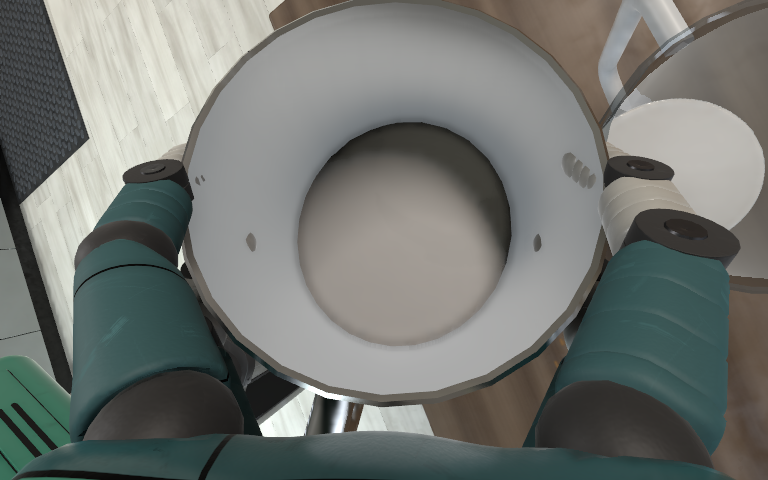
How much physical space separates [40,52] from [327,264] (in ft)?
9.359

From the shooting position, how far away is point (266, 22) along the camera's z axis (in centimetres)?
136.2

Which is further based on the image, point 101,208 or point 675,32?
point 101,208

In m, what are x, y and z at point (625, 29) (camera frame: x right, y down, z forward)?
(0.147, -0.128, 0.208)

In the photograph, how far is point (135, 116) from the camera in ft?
5.593

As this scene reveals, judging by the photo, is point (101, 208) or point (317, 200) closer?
point (317, 200)

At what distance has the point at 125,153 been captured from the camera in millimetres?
1754

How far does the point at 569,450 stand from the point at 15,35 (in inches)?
128.86

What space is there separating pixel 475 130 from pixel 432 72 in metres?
0.036

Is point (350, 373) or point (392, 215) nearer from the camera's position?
point (350, 373)

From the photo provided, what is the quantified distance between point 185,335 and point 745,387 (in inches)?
17.23

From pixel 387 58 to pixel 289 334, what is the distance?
0.117m

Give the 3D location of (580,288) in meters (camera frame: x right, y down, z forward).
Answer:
(0.054, 0.013, 0.093)

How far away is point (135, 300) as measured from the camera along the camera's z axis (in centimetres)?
5.6

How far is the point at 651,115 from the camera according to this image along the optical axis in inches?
10.03

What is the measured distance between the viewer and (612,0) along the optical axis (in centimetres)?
31.4

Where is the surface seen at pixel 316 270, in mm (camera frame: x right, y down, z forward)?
(-41, 18, 206)

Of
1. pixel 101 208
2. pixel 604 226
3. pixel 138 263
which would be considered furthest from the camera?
pixel 101 208

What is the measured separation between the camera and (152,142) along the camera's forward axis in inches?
65.73

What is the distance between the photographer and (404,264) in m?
0.191

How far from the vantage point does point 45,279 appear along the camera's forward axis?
7.017ft

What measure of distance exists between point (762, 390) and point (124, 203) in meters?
0.462

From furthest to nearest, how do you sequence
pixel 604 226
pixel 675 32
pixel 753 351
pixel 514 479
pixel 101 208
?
pixel 101 208 → pixel 753 351 → pixel 675 32 → pixel 604 226 → pixel 514 479
